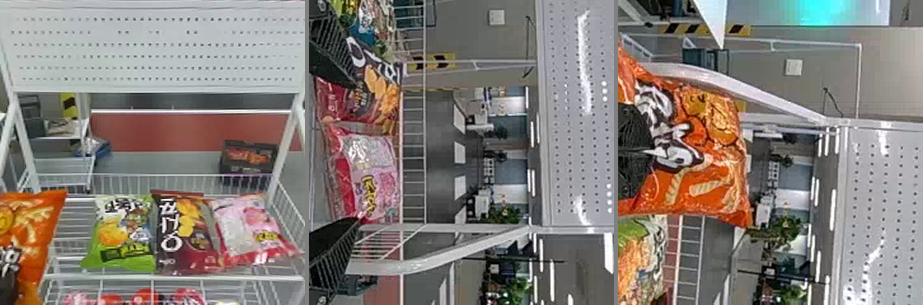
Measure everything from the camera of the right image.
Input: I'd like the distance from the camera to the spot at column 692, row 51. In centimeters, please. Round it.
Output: approx. 170 cm
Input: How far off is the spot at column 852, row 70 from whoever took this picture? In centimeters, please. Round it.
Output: approx. 213 cm
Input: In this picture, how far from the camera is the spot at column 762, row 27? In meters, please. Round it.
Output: approx. 2.20 m
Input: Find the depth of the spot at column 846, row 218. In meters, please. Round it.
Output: approx. 0.51 m
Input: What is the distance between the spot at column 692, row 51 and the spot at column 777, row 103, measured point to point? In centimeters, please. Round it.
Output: approx. 152 cm
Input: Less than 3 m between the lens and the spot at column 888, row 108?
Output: yes
